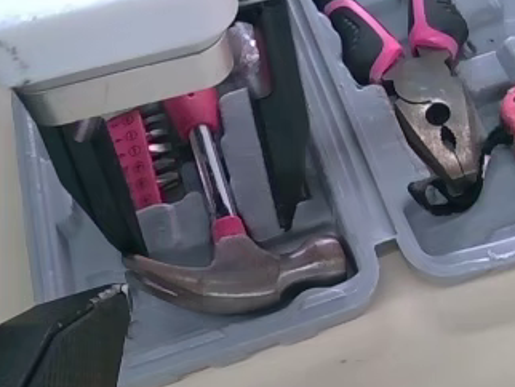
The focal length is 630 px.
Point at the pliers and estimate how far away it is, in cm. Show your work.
Location: (434, 109)
Edges: (356, 79), (468, 35)
Apparent span = √((468 - 356)² + (79 - 35)²) = 120 px
Real span ≈ 4.6 cm
Distance from the camera = focal length × real span / apparent span = 630 × 4.6 / 120 = 24.1 cm
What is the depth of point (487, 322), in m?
0.210
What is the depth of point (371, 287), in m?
0.203
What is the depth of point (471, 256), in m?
0.204
